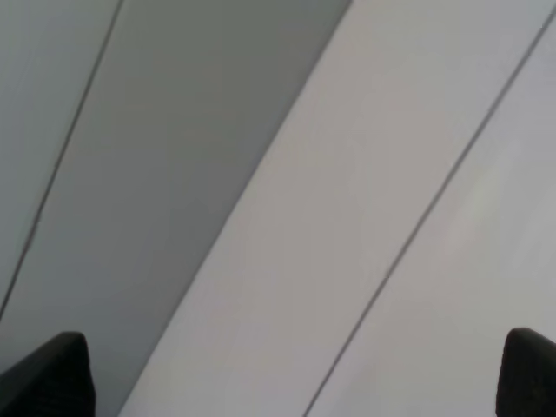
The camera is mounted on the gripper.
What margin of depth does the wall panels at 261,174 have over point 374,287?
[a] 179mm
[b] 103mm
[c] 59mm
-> [a] 179mm
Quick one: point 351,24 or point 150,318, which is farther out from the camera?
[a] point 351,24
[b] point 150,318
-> [b] point 150,318
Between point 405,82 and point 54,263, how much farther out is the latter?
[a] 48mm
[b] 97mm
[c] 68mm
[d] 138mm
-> [b] 97mm
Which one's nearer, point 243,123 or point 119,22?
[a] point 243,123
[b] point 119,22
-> [b] point 119,22
